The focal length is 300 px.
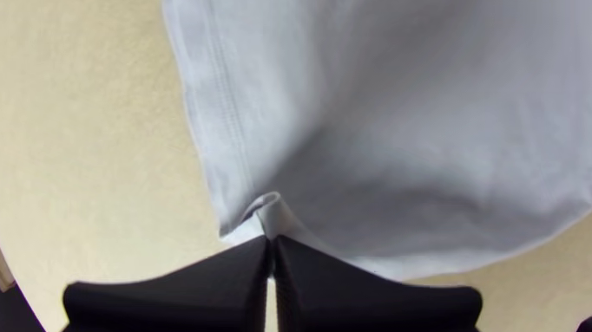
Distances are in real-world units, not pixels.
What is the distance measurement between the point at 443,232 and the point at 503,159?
0.180 feet

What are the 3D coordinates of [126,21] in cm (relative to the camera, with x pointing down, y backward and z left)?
(-8.2, -13.5, 9.4)

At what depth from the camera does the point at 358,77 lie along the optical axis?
13.7 centimetres

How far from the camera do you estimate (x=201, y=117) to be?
5.72 inches

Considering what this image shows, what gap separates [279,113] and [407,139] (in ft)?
0.21

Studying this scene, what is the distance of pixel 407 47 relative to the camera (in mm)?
132

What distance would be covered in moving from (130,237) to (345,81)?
0.16 metres

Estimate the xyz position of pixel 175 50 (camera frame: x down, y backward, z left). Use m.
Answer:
(-0.060, -0.138, 0.061)

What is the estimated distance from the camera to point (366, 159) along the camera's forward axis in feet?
0.48

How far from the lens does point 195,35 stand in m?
0.14

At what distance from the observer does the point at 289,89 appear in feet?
0.46

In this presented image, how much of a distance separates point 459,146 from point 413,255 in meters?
0.07

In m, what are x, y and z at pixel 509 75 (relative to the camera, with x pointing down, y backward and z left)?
(-0.049, -0.131, -0.120)

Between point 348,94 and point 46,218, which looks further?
point 46,218

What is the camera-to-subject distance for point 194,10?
5.21 inches

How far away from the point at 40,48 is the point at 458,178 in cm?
27.8

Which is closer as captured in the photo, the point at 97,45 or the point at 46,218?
the point at 97,45

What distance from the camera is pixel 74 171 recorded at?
0.16 m

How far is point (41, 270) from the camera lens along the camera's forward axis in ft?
0.61

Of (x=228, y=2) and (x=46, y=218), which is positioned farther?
(x=46, y=218)

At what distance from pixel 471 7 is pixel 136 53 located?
7.25 inches
